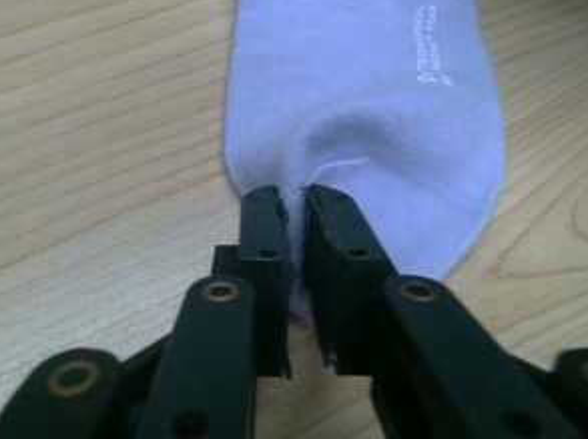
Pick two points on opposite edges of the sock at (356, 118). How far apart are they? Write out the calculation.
True span ≈ 7.8 cm
Endpoints: (227, 118), (500, 118)
Span in pixels = 500 − 227 = 273 px
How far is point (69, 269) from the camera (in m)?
0.109
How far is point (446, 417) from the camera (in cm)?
4.8
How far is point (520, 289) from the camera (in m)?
0.113
